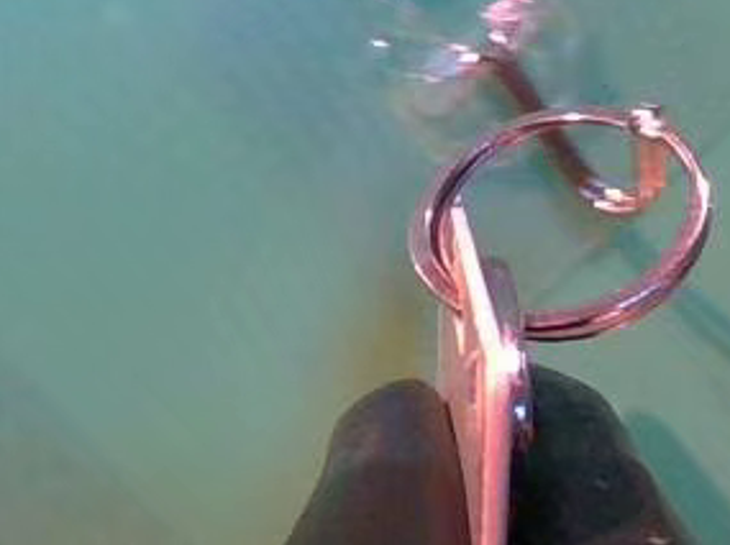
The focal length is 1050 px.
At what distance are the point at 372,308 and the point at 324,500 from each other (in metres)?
0.043

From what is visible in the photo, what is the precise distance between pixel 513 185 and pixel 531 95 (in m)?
0.011

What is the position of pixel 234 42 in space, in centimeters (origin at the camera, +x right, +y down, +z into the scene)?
(-1.4, -2.5, 11.4)

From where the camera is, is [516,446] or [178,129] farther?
[178,129]

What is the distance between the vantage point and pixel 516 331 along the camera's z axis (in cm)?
8.4

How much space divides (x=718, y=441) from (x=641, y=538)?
0.240ft

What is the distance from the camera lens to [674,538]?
0.234 ft

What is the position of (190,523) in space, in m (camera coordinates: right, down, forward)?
(-0.020, 0.029, 0.120)

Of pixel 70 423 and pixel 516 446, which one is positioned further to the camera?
pixel 70 423

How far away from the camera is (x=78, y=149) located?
0.365ft

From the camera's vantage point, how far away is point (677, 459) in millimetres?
136

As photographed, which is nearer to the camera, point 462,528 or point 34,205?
point 462,528

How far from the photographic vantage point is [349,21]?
0.385 feet

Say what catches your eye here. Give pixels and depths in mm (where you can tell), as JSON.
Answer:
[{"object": "clear stick-on hook", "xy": [523, 101]}, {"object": "flat silver key", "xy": [480, 367], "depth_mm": 82}]

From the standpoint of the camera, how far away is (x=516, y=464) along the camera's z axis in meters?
0.079

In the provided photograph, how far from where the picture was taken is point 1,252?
0.110 m

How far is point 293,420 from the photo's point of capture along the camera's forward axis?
0.121 metres

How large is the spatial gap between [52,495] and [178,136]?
1.65 inches
